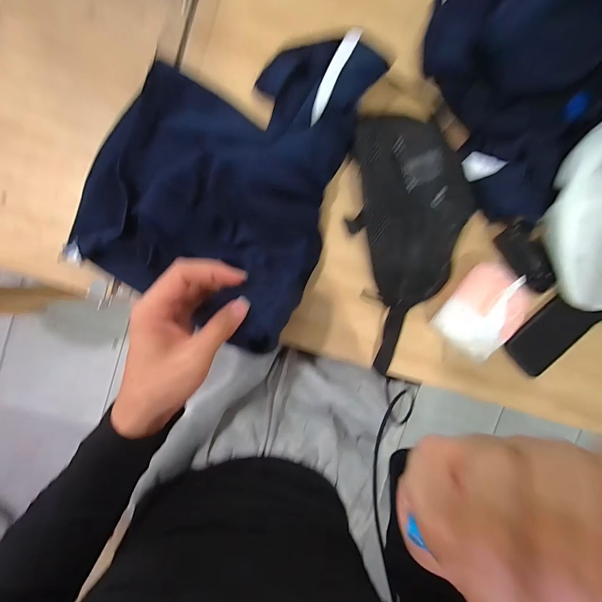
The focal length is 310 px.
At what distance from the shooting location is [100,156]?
41.3 centimetres

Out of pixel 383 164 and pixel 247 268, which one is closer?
pixel 247 268

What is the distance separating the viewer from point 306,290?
458 mm

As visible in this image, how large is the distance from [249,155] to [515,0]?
0.351 metres

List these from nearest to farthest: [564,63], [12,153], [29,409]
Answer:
1. [564,63]
2. [12,153]
3. [29,409]

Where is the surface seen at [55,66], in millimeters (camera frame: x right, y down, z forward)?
(-322, -308, 412)

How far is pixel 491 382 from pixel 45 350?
1.627 meters

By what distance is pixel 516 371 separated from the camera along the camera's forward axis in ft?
1.605

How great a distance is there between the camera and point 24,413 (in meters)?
1.361

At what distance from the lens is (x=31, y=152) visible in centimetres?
41.2

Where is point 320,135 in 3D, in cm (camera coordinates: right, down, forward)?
(2.4, -20.2, 38.3)

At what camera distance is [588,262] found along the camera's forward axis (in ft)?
1.353

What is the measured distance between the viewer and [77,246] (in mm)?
400

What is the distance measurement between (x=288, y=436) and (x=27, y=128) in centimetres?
53.2

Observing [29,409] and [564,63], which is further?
[29,409]

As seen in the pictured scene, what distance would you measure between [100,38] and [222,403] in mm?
507

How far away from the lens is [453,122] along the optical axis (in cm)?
44.7

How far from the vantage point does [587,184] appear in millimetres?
393

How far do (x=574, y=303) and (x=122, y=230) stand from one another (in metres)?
0.619

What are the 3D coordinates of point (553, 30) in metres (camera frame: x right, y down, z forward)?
(0.275, -0.294, 0.341)

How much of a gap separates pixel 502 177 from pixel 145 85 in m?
0.475

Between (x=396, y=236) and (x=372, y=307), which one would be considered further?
(x=372, y=307)

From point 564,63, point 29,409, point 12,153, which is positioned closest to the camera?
point 564,63
